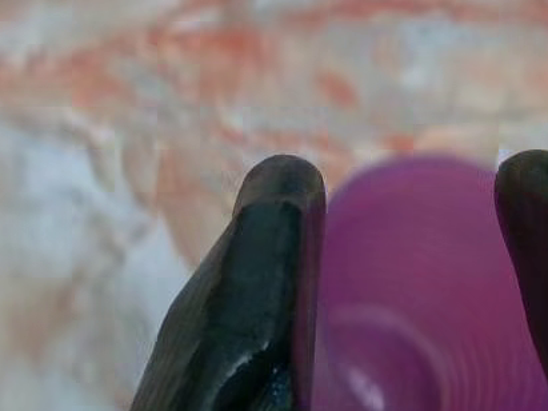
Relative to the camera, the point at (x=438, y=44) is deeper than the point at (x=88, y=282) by 0.112 metres.
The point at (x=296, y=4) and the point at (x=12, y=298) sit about 0.217 metres from each other.
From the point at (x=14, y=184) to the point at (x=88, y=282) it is 0.054 metres.
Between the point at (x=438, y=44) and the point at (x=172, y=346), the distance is 0.298 metres.
